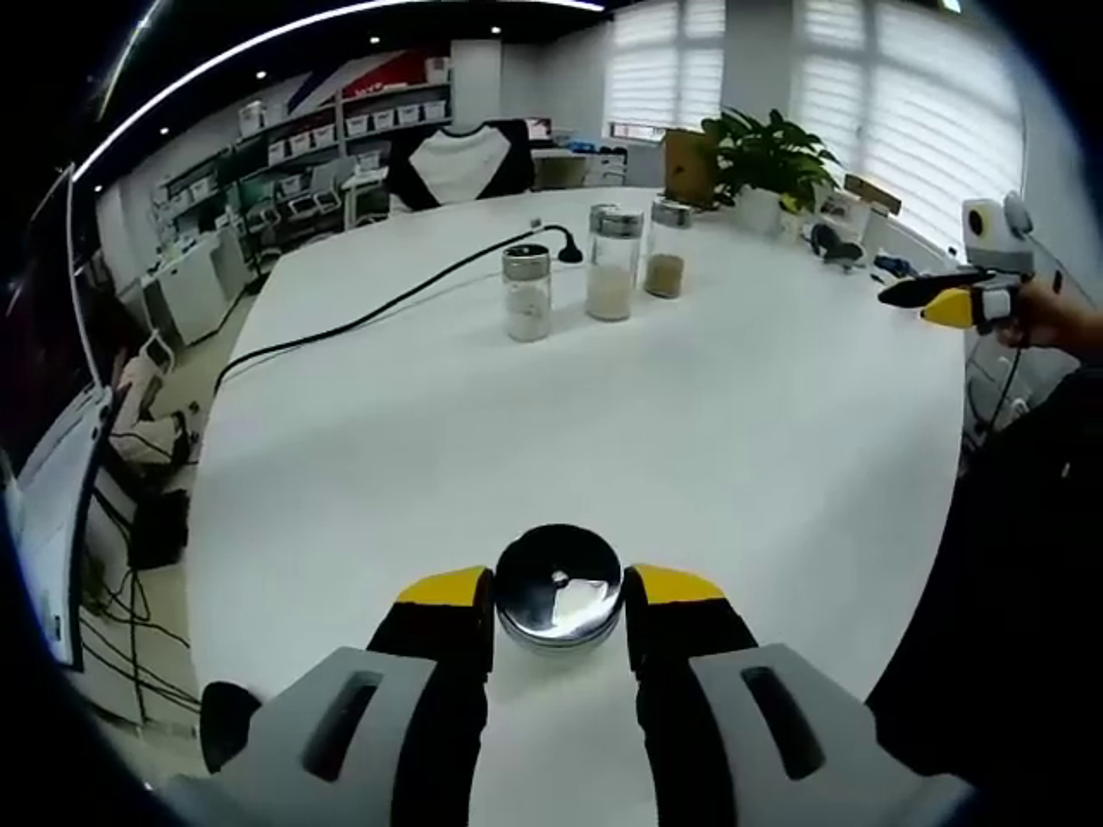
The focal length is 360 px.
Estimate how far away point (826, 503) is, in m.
0.217
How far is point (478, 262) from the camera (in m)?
0.515
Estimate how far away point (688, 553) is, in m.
0.199
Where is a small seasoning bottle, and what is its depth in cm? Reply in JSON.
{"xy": [526, 262], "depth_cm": 29.9}
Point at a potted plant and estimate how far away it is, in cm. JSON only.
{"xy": [771, 159], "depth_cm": 63.4}
